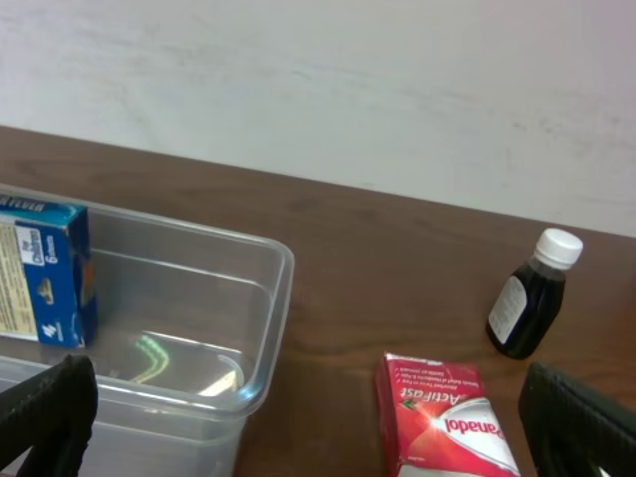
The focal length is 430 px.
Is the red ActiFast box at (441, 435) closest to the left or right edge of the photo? right
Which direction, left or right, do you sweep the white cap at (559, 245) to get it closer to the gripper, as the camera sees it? left
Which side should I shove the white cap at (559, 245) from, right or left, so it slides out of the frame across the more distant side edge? right
